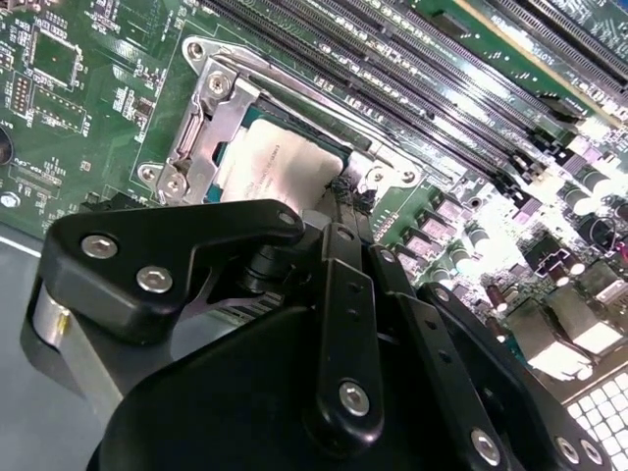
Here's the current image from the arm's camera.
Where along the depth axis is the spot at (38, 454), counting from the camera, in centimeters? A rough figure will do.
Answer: Looks like 17 cm.
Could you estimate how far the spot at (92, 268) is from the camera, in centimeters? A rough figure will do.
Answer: The spot at (92, 268) sits about 7 cm away.
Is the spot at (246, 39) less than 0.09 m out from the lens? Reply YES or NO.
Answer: NO
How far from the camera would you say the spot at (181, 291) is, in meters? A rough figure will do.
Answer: Looks like 0.07 m.
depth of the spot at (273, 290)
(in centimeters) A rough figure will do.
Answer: I'd say 11 cm.
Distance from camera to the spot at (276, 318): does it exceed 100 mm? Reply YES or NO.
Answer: NO
